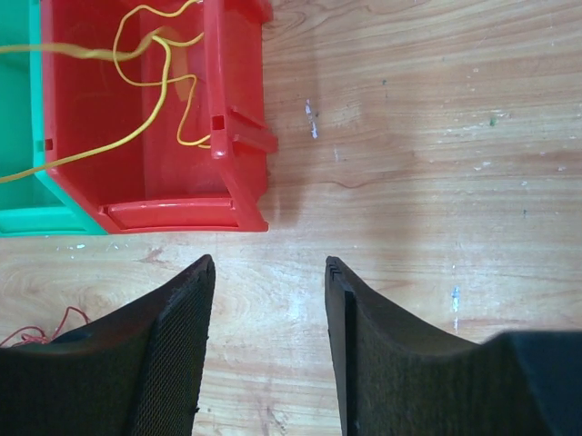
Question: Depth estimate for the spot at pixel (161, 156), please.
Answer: In camera coordinates, the spot at pixel (161, 156) has a depth of 29.1 centimetres.

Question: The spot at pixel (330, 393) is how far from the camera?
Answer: Along the camera's viewing axis, the spot at pixel (330, 393) is 25.6 centimetres out.

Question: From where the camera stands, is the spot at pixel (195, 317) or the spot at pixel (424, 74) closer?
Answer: Of the spot at pixel (195, 317) and the spot at pixel (424, 74), the one in front from the camera's view is the spot at pixel (195, 317).

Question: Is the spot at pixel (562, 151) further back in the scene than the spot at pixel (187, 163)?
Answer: No.

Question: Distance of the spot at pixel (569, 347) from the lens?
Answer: The camera depth at the spot at pixel (569, 347) is 3.3 centimetres.

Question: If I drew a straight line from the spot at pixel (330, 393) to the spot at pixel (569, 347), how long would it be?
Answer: The spot at pixel (330, 393) and the spot at pixel (569, 347) are 24.6 centimetres apart.

